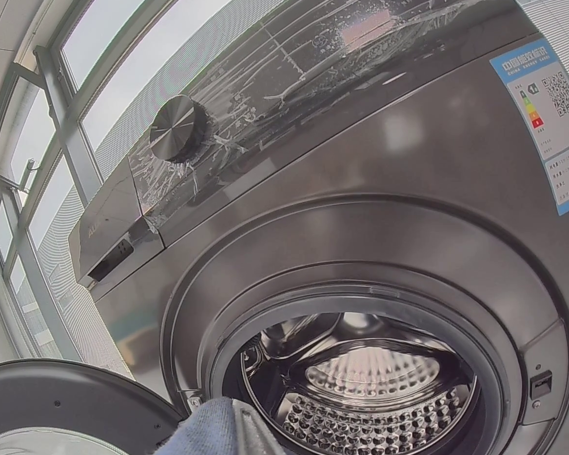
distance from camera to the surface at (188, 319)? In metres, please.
0.251 metres or so.

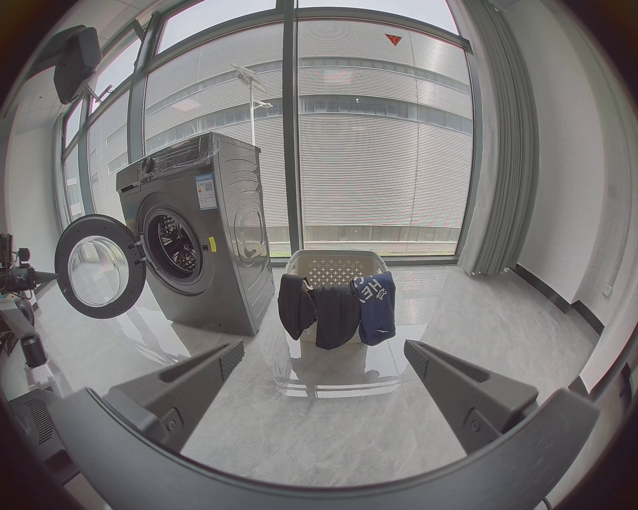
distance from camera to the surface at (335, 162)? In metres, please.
1.114 metres or so.

